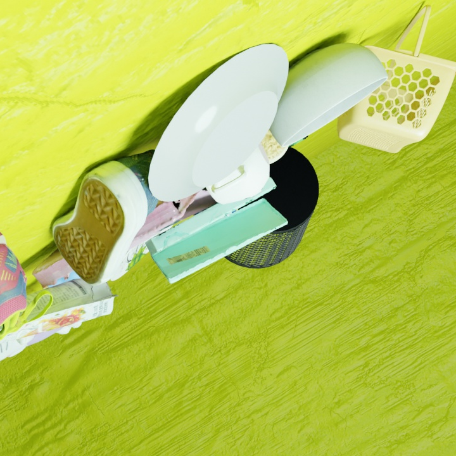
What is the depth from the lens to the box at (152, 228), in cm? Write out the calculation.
Opposite edges: (37, 281), (214, 203)
True span across the line of sight ≈ 25.8 cm
Span in the image = sqrt((214 - 37)^2 + (281 - 203)^2) = 193 px
Focal length ≈ 580 px
Depth = focal length * true span / span in the image = 580 * 25.8 / 193 = 77.5 cm
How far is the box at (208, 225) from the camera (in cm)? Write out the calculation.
Opposite edges: (149, 252), (275, 186)
True span across the line of sight ≈ 19.3 cm
Span in the image = sqrt((275 - 149)^2 + (252 - 186)^2) = 142 px
Depth = focal length * true span / span in the image = 580 * 19.3 / 142 = 78.8 cm
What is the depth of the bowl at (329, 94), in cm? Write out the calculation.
Opposite edges: (270, 130), (376, 56)
True span across the line of sight ≈ 13.9 cm
Span in the image = sqrt((376 - 270)^2 + (130 - 56)^2) = 129 px
Depth = focal length * true span / span in the image = 580 * 13.9 / 129 = 62.5 cm
